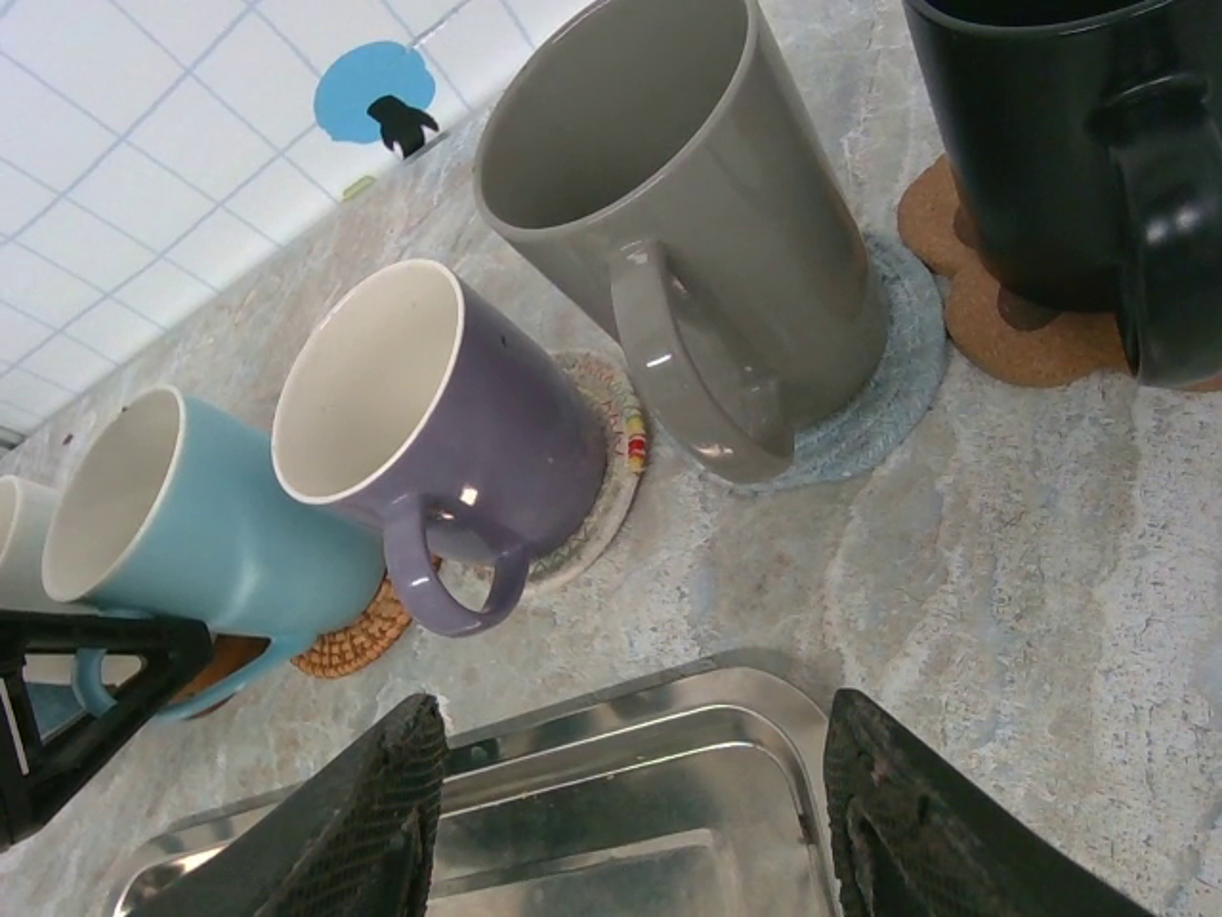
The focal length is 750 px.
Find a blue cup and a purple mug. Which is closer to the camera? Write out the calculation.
Blue cup: pixel (176, 524), depth ≈ 24.5 cm
Purple mug: pixel (430, 425), depth ≈ 20.8 cm
Comparison: 20.8 < 24.5
Closer to the camera: purple mug
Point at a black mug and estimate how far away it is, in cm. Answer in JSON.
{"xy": [1075, 106], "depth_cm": 14.8}
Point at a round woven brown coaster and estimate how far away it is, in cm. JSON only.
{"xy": [346, 650], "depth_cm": 32.3}
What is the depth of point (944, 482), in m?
0.22
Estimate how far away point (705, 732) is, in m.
0.22
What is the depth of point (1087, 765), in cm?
17.3
